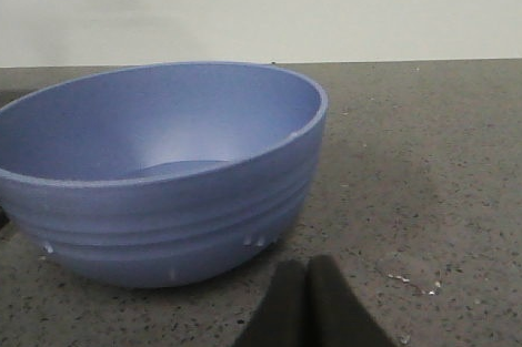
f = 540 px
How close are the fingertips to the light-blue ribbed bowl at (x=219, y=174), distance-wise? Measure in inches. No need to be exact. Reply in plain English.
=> The distance from the fingertips to the light-blue ribbed bowl at (x=219, y=174) is 3 inches.
